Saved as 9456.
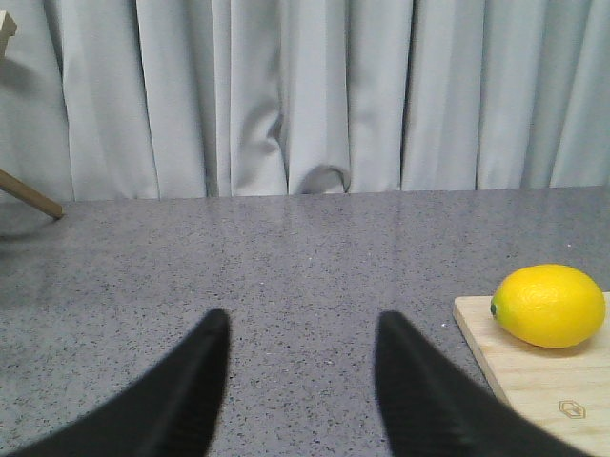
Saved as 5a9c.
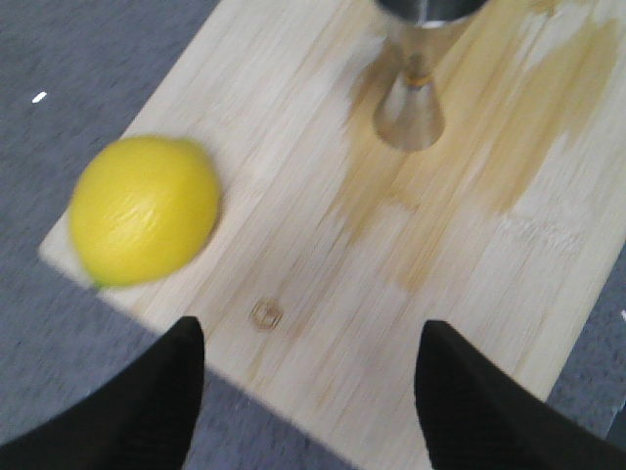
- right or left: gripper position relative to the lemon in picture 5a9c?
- right
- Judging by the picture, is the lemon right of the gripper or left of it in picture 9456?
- right
